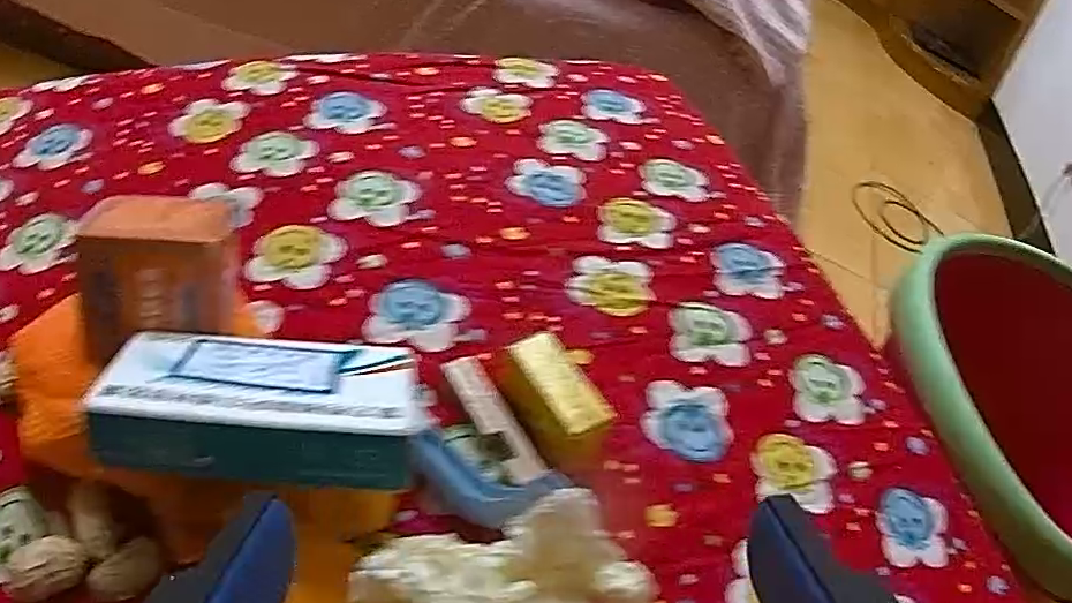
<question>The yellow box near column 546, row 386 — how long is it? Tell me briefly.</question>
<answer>4.9cm end to end.</answer>
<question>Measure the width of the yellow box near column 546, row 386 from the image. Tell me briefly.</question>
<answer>That'd be about 2.7cm.</answer>
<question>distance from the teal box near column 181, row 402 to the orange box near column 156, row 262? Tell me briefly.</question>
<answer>They're about 5.3cm apart.</answer>
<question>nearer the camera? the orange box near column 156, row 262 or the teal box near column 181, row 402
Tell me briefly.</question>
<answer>The teal box sits closer.</answer>
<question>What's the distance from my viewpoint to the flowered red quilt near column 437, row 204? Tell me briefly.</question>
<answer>Depth: 32.4cm.</answer>
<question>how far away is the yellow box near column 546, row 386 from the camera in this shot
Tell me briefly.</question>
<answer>Close to 23.2cm.</answer>
